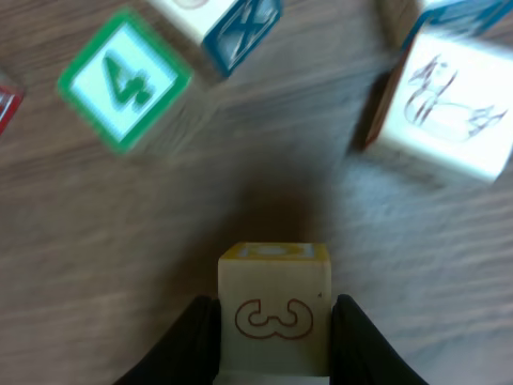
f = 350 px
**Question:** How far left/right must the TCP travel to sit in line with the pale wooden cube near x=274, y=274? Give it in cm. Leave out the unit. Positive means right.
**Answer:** 0.3

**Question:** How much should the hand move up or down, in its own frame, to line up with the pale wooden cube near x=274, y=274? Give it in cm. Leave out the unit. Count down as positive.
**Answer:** -1.8

